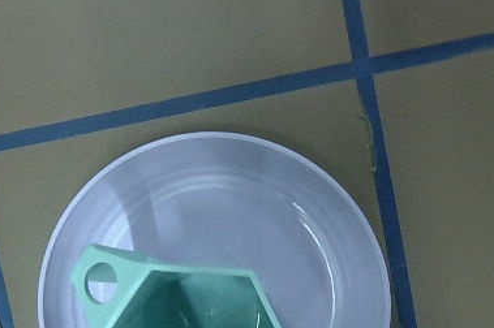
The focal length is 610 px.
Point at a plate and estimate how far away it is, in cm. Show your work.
Pixel: (193, 198)
Edges: (38, 305), (390, 305)
Apparent size = 390 − 38 = 352 px
Physical size ≈ 20.4 cm
Distance = focal length × physical size ÷ apparent size = 610 × 20.4 ÷ 352 = 35.4 cm
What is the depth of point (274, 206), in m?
0.36
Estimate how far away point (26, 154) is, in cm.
37.0
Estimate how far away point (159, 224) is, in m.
0.36
